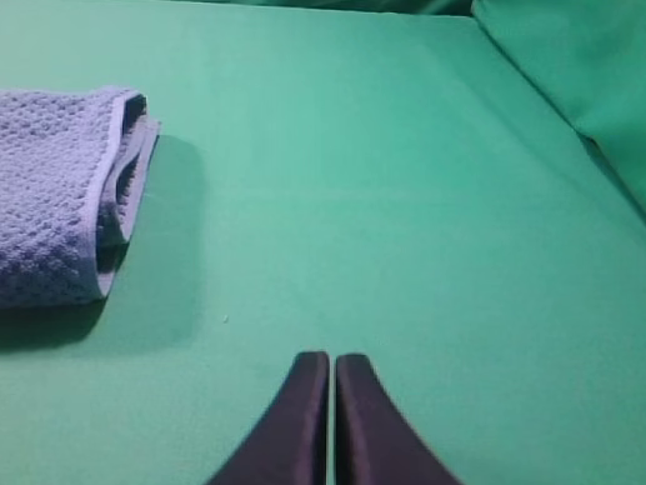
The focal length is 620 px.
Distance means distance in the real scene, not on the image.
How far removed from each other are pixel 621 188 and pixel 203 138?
11.45 inches

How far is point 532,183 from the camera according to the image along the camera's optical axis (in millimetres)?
418

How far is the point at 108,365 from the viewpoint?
282mm

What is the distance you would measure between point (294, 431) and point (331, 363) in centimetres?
17.8

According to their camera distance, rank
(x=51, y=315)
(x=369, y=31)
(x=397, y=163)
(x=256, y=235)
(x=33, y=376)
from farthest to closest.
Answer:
(x=369, y=31)
(x=397, y=163)
(x=256, y=235)
(x=51, y=315)
(x=33, y=376)

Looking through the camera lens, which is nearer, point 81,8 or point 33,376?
point 33,376

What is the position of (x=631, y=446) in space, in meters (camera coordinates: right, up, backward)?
(0.131, -0.086, -0.266)

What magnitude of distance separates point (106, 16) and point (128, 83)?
0.490ft

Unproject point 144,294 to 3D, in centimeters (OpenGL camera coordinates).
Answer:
(-9.1, -2.6, -31.7)

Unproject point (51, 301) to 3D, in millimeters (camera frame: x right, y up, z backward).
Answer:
(-126, -28, -293)

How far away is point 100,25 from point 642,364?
53.0 cm

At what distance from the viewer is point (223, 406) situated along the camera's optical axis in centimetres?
26.9

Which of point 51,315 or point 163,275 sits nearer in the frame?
point 51,315

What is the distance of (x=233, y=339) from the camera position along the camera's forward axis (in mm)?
298

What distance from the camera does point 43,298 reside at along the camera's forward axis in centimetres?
29.0

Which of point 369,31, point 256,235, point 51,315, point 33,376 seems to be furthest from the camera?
point 369,31

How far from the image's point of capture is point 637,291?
1.119ft

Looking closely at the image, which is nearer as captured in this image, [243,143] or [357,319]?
[357,319]

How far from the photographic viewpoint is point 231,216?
370 millimetres

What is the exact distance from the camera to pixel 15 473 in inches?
9.51

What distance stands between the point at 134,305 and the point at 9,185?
3.81 inches

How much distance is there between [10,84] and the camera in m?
0.481

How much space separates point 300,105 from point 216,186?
128 millimetres
